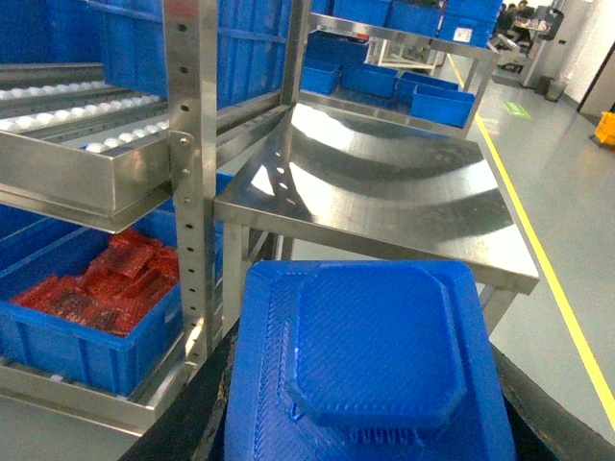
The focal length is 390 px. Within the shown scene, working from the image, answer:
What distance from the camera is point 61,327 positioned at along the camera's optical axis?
2.326ft

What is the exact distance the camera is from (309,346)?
6.6 cm

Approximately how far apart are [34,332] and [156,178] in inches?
18.35

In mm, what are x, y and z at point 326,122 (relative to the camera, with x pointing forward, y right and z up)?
(1057, 26, 323)

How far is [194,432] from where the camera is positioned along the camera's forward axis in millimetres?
61

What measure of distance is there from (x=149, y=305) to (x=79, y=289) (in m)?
0.17

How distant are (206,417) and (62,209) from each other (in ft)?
1.73

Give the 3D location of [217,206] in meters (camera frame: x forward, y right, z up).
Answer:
(0.644, -0.164, 0.056)

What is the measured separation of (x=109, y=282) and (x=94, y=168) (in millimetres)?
605

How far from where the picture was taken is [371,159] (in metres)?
0.90

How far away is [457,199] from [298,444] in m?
0.80

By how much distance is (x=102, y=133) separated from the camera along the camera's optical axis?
716mm

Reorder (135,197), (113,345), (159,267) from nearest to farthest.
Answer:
(135,197) → (113,345) → (159,267)

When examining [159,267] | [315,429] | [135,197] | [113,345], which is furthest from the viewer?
[159,267]

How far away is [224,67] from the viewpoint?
841mm

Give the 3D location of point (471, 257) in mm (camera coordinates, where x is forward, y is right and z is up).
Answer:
(621, 247, -28)

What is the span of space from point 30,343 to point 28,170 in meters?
0.47

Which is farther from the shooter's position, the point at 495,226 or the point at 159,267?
the point at 159,267

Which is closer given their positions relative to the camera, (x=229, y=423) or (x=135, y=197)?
(x=229, y=423)

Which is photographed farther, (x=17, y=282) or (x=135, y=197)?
(x=17, y=282)

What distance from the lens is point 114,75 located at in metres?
0.90

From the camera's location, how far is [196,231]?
64.1 centimetres

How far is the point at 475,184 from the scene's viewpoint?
87.3cm
